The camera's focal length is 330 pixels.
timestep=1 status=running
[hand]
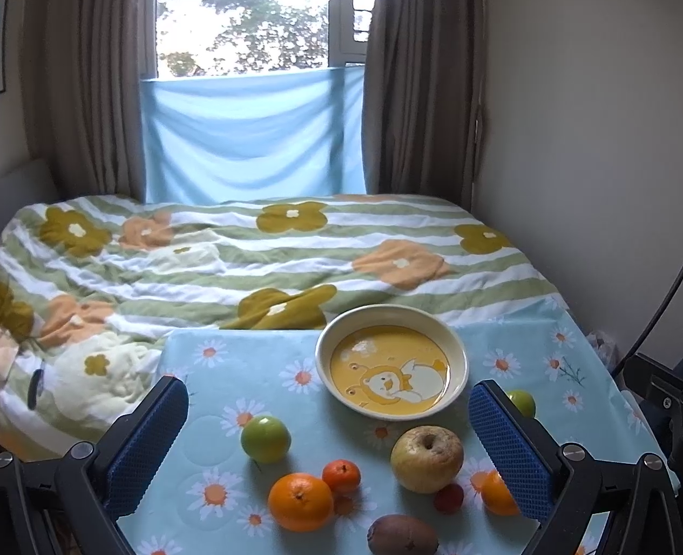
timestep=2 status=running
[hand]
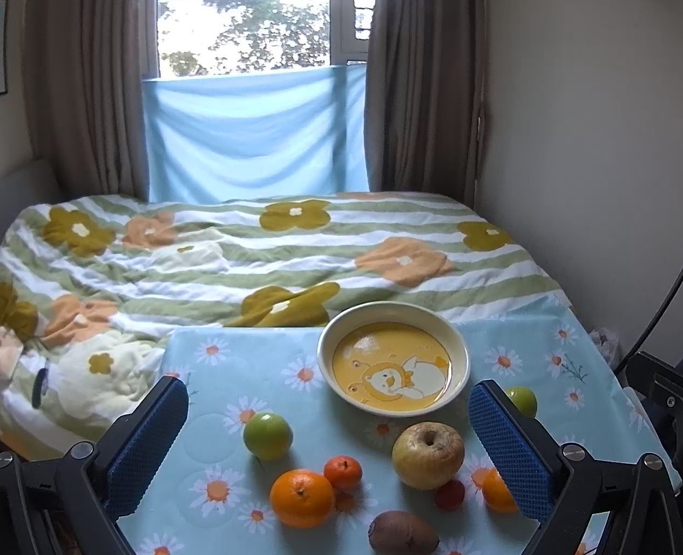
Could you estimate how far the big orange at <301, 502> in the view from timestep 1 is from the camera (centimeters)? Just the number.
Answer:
23.9
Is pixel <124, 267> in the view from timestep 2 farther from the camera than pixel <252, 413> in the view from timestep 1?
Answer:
Yes.
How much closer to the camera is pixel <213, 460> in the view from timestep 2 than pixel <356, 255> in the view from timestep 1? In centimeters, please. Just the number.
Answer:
72.0
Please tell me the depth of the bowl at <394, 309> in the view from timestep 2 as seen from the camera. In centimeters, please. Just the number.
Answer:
49.1
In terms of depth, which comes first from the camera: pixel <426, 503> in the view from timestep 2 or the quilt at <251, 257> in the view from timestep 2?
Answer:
pixel <426, 503> in the view from timestep 2
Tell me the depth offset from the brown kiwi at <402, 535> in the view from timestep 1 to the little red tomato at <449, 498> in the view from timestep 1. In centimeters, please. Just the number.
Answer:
3.9
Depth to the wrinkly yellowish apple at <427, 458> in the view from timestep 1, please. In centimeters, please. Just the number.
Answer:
26.3
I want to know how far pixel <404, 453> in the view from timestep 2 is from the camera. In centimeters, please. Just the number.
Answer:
27.5
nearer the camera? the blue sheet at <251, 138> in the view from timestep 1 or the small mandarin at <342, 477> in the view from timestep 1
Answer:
small mandarin
